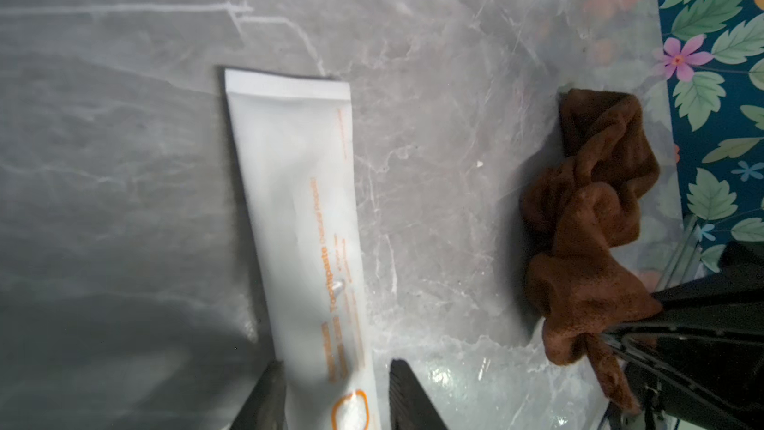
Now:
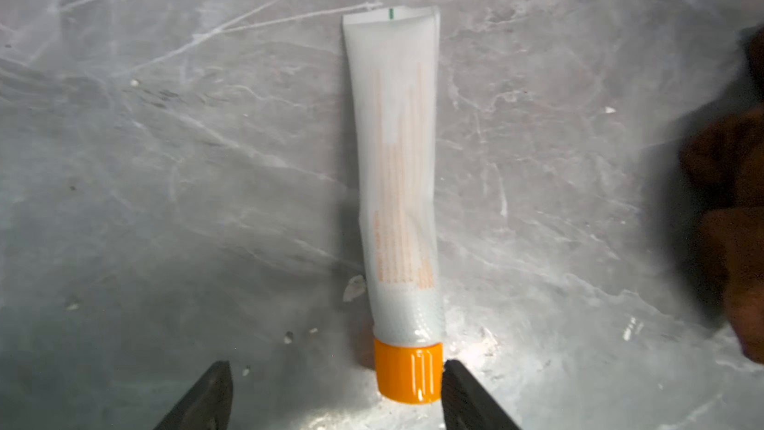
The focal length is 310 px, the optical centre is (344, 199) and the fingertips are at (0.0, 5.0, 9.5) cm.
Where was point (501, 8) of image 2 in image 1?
[397, 40]
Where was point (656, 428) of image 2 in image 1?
out of view
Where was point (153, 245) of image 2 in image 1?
out of view
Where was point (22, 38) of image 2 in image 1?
out of view
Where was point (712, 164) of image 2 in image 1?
[540, 216]
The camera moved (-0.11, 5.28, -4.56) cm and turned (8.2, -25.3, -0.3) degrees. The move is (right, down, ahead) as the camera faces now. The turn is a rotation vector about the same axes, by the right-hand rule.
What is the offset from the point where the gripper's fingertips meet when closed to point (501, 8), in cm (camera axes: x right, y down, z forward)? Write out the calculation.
Match in image 1: (397, 40)
Lens distortion: small
Corrected for the turn = (397, 40) rotated by (-8.2, 25.3, 0.3) degrees = (552, 69)
Parallax in y = 69 − 8 = 61 px
Pixels from centre = 69 − 199 = -130 px
Depth = (focal length × move down − pixels from centre × move ahead) / parallax = (310 × 5.28 − (-130) × (-4.56)) / 61 = (1636.8 − 592.8) / 61 = 1044 / 61 = 17.1 cm
Right of the camera ≈ 8.6 cm
Down from the camera ≈ -9.9 cm
Offset = (right, down, depth) − fingertips = (8.6, -9.9, 17.1) − (0.0, 5.0, 9.5) = (8.6, -14.9, 7.6) cm
Between the fingers? no
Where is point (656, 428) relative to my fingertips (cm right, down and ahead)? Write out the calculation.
Match in image 1: out of view, so can't triangulate
Depth by eye ≈ 15.6 cm
Right of the camera ≈ 15.8 cm
Down from the camera ≈ 10.8 cm
Offset = (right, down, depth) − fingertips = (15.8, 10.8, 15.6) − (0.0, 5.0, 9.5) = (15.8, 5.8, 6.1) cm
Between the fingers? no
